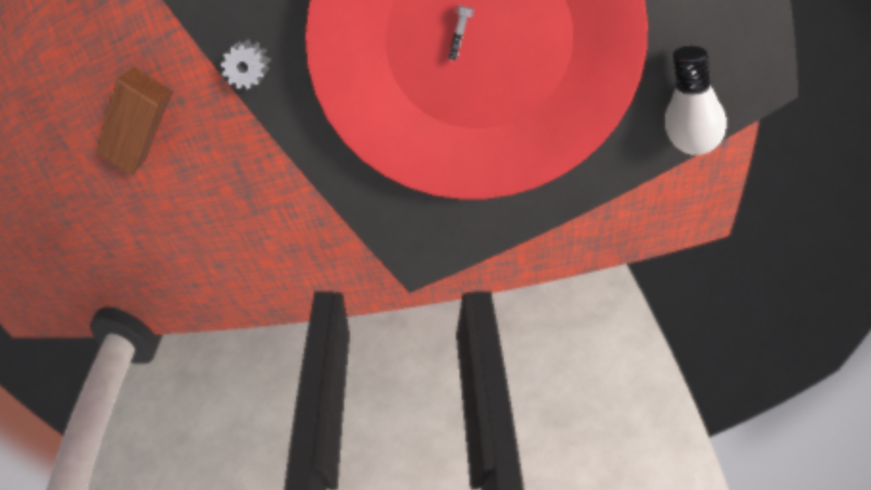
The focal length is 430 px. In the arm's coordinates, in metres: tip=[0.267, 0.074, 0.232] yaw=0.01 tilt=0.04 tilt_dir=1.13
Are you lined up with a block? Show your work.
Block: at (133, 120)
Where the gripper would land: (398, 61)
Error right in the picture ≈ -0.181 m
Error up in the picture ≈ -0.021 m
Picture right, in the arm's axes = (cos(yaw), sin(yaw)) = (cos(0.01), sin(0.01)) = (1.000, 0.010)
Picture up, in the arm's axes = (-sin(yaw), cos(yaw)) = (-0.010, 1.000)
Move = error right × picture right + error up × picture up = -0.181 × (1.000, 0.010) + (-0.021) × (-0.010, 1.000) = (-0.181, -0.023) m
New position = tip + move = (0.267, 0.074) + (-0.181, -0.023) = (0.086, 0.051) m
Length of the move = √((-0.181)² + (-0.023)²) = 0.182 m
Lined up (within 0.02 m)? 0.182 ≥ 0.02, so no
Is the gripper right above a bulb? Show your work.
Bulb: at (695, 104)
Where the gripper would land: (398, 61)
Error right in the picture ≈ 0.197 m
Error up in the picture ≈ -0.006 m
Picture right, in the arm's axes = (cos(yaw), sin(yaw)) = (cos(0.01), sin(0.01)) = (1.000, 0.010)
Picture up, in the arm's axes = (-sin(yaw), cos(yaw)) = (-0.010, 1.000)
Move = error right × picture right + error up × picture up = 0.197 × (1.000, 0.010) + (-0.006) × (-0.010, 1.000) = (0.197, -0.004) m
New position = tip + move = (0.267, 0.074) + (0.197, -0.004) = (0.464, 0.070) m
Length of the move = √(0.197² + (-0.004)²) = 0.197 m
Lined up (within 0.02 m)? 0.197 ≥ 0.02, so no
